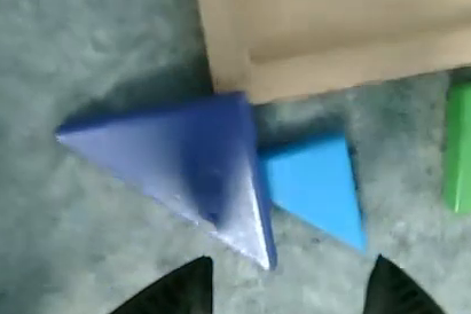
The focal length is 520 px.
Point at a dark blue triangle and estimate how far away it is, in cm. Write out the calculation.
Pixel: (187, 154)
Edges: (163, 203), (229, 94)
Apparent size = sqrt((229 - 163)^2 + (203 - 94)^2) = 127 px
Actual size ≈ 3.4 cm
Depth = focal length * actual size / apparent size = 520 * 3.4 / 127 = 13.9 cm
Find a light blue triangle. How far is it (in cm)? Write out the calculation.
Pixel: (309, 177)
Edges: (281, 207), (355, 191)
Apparent size = sqrt((355 - 281)^2 + (207 - 191)^2) = 76 px
Actual size ≈ 2.1 cm
Depth = focal length * actual size / apparent size = 520 * 2.1 / 76 = 14.4 cm
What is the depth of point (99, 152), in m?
0.131
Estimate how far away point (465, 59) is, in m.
0.134
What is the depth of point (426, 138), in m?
0.150
